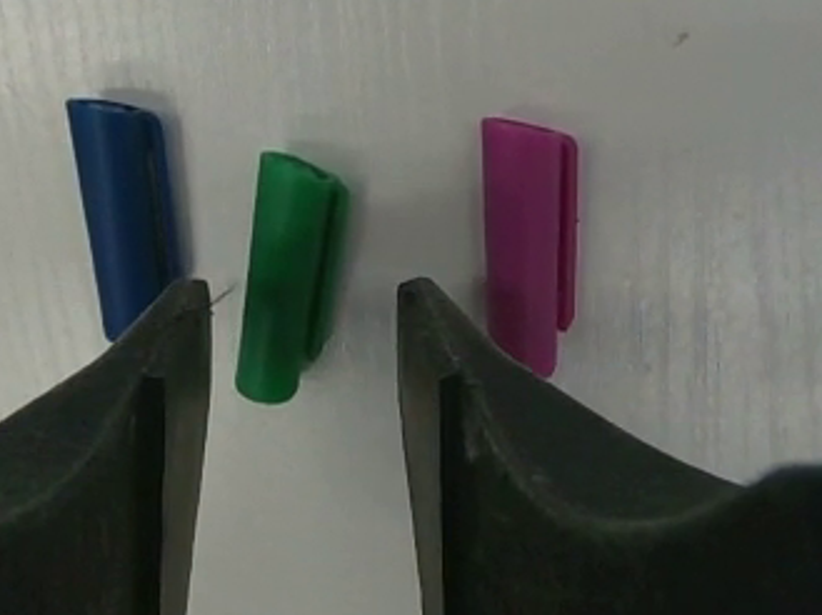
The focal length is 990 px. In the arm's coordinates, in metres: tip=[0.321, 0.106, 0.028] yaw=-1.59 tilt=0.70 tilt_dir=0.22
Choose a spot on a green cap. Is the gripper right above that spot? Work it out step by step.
Green cap: pixel (301, 206)
Going straight down, the gripper lands at: (313, 280)
Offset right in the picture ≈ -0.001 m
Offset up in the picture ≈ 0.013 m
Picture right, in the arm's axes = (cos(yaw), sin(yaw)) = (cos(-1.59), sin(-1.59)) = (-0.019, -1.000)
Picture up, in the arm's axes = (-sin(yaw), cos(yaw)) = (1.000, -0.019)
Move = offset right × picture right + offset up × picture up = -0.001 × (-0.019, -1.000) + 0.013 × (1.000, -0.019) = (0.013, 0.001) m
Target = tip + move = (0.321, 0.106) + (0.013, 0.001) = (0.334, 0.107) m
Distance to move = √(0.013² + 0.001²) = 0.013 m
Lined up (within 0.02 m)? 0.013 < 0.02, so yes
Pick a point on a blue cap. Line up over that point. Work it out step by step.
Blue cap: pixel (118, 138)
Going straight down, the gripper lands at: (313, 280)
Offset right in the picture ≈ -0.030 m
Offset up in the picture ≈ 0.023 m
Picture right, in the arm's axes = (cos(yaw), sin(yaw)) = (cos(-1.59), sin(-1.59)) = (-0.019, -1.000)
Picture up, in the arm's axes = (-sin(yaw), cos(yaw)) = (1.000, -0.019)
Move = offset right × picture right + offset up × picture up = -0.030 × (-0.019, -1.000) + 0.023 × (1.000, -0.019) = (0.024, 0.030) m
Target = tip + move = (0.321, 0.106) + (0.024, 0.030) = (0.345, 0.136) m
Distance to move = √(0.024² + 0.030²) = 0.038 m
Lined up already (within 0.02 m)? 0.038 ≥ 0.02, so no
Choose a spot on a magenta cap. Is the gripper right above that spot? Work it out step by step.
Magenta cap: pixel (528, 158)
Going straight down, the gripper lands at: (313, 280)
Offset right in the picture ≈ 0.033 m
Offset up in the picture ≈ 0.022 m
Picture right, in the arm's axes = (cos(yaw), sin(yaw)) = (cos(-1.59), sin(-1.59)) = (-0.019, -1.000)
Picture up, in the arm's axes = (-sin(yaw), cos(yaw)) = (1.000, -0.019)
Move = offset right × picture right + offset up × picture up = 0.033 × (-0.019, -1.000) + 0.022 × (1.000, -0.019) = (0.021, -0.033) m
Target = tip + move = (0.321, 0.106) + (0.021, -0.033) = (0.342, 0.073) m
Distance to move = √(0.021² + (-0.033)²) = 0.039 m
Lined up (within 0.02 m)? 0.039 ≥ 0.02, so no
